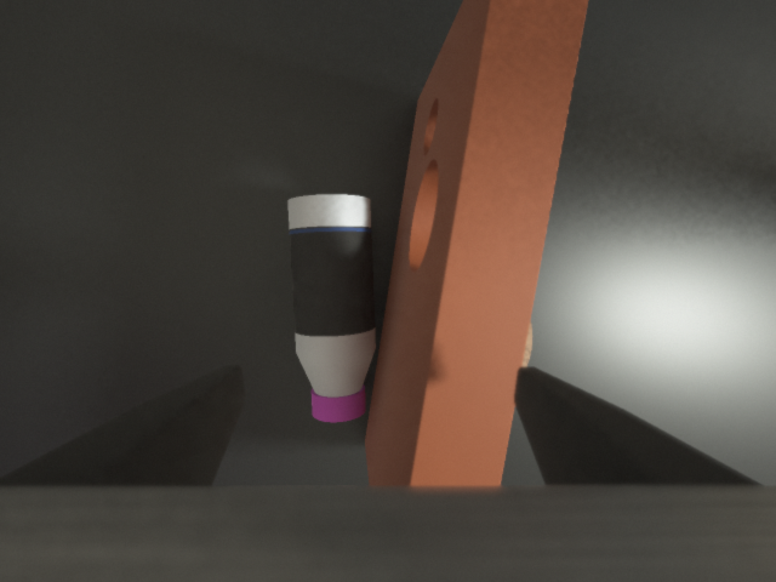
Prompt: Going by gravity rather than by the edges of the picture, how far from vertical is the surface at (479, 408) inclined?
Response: 90°.

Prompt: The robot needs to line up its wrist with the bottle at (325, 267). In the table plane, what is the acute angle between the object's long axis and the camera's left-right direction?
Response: 88°.

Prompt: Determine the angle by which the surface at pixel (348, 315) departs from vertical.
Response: 70°.

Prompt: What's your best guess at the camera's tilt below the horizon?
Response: 82°.

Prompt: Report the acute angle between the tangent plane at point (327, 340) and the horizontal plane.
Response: 9°.

